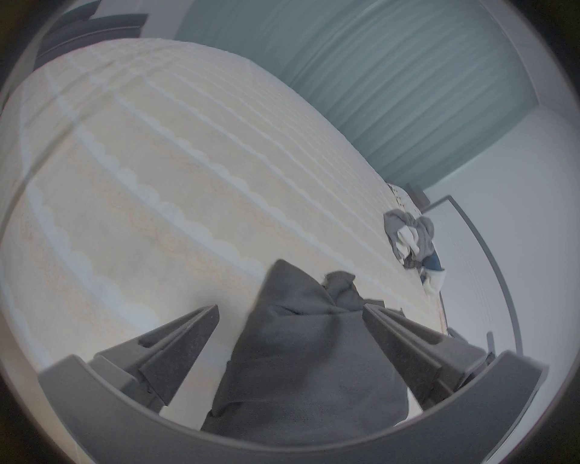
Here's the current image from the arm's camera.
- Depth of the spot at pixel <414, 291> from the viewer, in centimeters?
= 42.1
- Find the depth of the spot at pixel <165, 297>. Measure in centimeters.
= 8.5
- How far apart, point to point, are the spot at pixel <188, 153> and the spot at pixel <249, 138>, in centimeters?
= 11.6
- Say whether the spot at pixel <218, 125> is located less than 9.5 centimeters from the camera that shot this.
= No
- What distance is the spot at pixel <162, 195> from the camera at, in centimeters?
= 11.2
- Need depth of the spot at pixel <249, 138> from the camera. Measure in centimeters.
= 22.9
